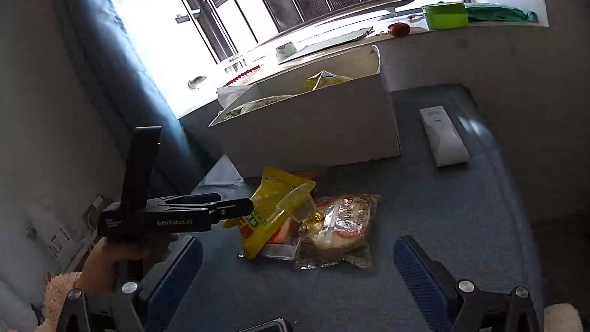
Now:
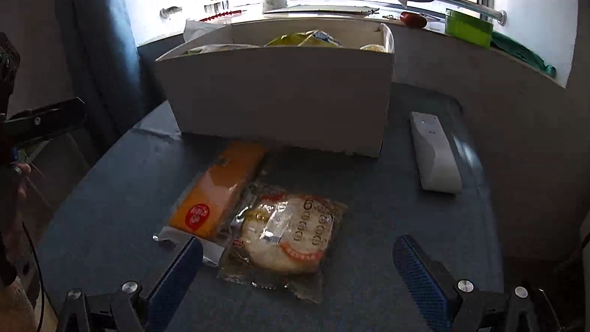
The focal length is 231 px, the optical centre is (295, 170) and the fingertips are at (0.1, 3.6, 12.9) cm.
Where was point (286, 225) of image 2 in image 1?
[336, 217]
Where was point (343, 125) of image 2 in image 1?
[364, 138]
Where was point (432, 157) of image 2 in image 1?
[438, 141]
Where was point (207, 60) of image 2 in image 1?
[251, 119]
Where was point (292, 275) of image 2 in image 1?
[347, 252]
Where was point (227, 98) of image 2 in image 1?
[273, 143]
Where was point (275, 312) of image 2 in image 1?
[339, 282]
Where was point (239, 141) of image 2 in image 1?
[292, 173]
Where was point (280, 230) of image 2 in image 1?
[332, 222]
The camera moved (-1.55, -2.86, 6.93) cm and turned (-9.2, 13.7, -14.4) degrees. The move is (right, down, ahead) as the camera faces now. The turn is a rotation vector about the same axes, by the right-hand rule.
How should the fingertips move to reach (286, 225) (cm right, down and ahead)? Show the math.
Match in image 1: (336, 217)
Lens distortion: small
Without the rotation = (336, 217) rotated by (9.2, -13.7, 14.4) degrees = (273, 181)
Disparity in y = 181 - 225 = -44 px
Pixels from centre = 181 - 170 = 11 px
Depth = (focal length · move down - pixels from centre · move ahead) / disparity = (231 · (-2.86) - 11 · 6.93) / (-44) = (-660.66 - 76.23) / (-44) = -736.89 / (-44) = 16.7 cm
Right of the camera = (x - centre x) · depth / focal length = (286 - 295) · 16.7 / 231 = -0.7 cm
Down from the camera = (y - centre y) · depth / focal length = (225 - 170) · 16.7 / 231 = 4.0 cm
Offset = (right, down, depth) - fingertips = (-0.7, 4.0, 16.7) - (0.1, 3.6, 12.9) = (-0.8, 0.4, 3.8) cm
Between the fingers? no
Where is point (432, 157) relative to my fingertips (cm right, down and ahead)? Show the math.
Match in image 1: (438, 141)
Lens distortion: too large to triangulate
Estimated depth ≈ 20.5 cm
Right of the camera ≈ 13.9 cm
Down from the camera ≈ -1.3 cm
Offset = (right, down, depth) - fingertips = (13.9, -1.3, 20.5) - (0.1, 3.6, 12.9) = (13.8, -4.9, 7.6) cm
Between the fingers? no
